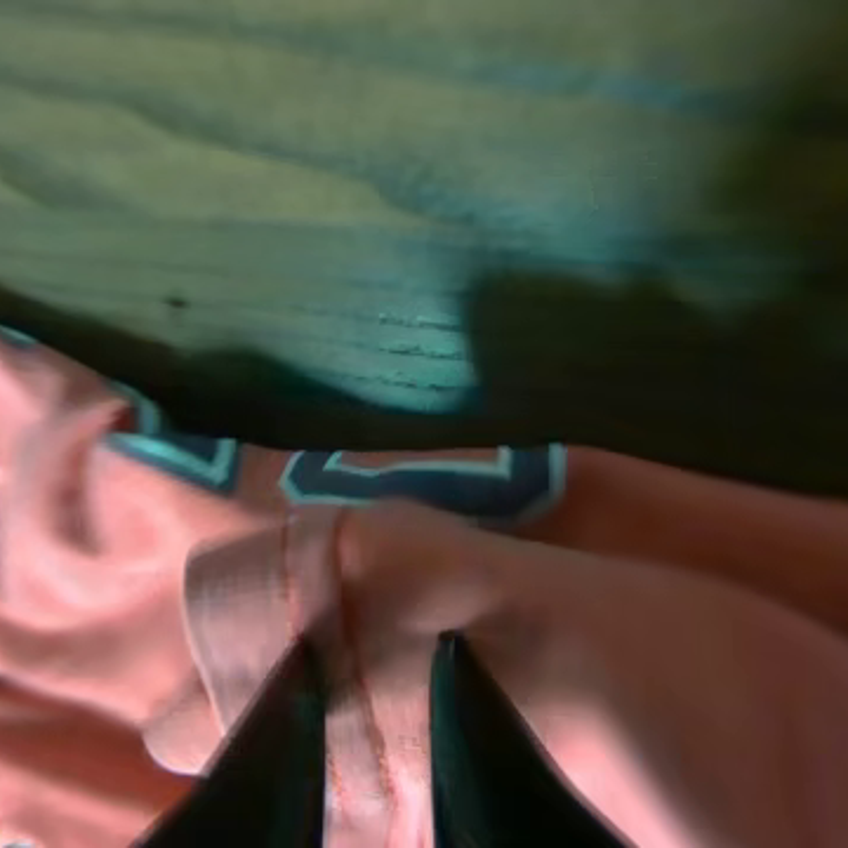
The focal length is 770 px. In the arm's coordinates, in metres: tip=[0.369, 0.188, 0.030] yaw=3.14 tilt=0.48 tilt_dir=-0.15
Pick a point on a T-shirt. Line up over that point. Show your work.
T-shirt: pixel (5, 578)
Spot straight below the gripper: (373, 697)
Error right in the image: about -0.102 m
Error up in the image: about -0.024 m (measured in the arm's xy plane; from this camera angle, the point appears above the landing spot)
Image right, in the arm's axes = (cos(yaw), sin(yaw)) = (cos(3.14), sin(3.14)) = (-1.000, 0.002)
Image up, in the arm's axes = (-sin(yaw), cos(yaw)) = (-0.002, -1.000)
Move = error right * image right + error up * image up = -0.102 * (-1.000, 0.002) + (-0.024) * (-0.002, -1.000) = (0.102, 0.024) m
Goal = tip + move = (0.369, 0.188) + (0.102, 0.024) = (0.471, 0.212) m
Length of the move = sqrt(0.102^2 + 0.024^2) = 0.105 m
Already lined up (within 0.02 m)? 0.105 >= 0.02, so no
